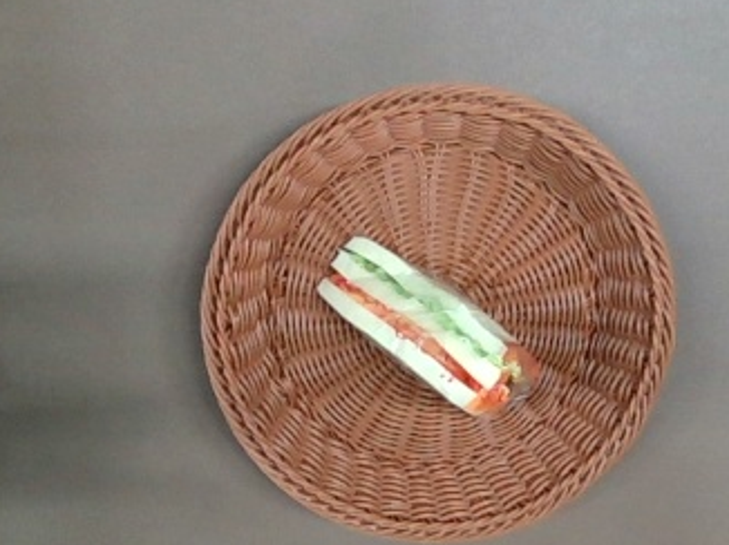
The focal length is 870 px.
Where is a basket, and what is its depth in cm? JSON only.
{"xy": [271, 407], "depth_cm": 57.9}
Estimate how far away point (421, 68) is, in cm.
55.5
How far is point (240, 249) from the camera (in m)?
0.534
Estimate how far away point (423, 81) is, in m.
0.557
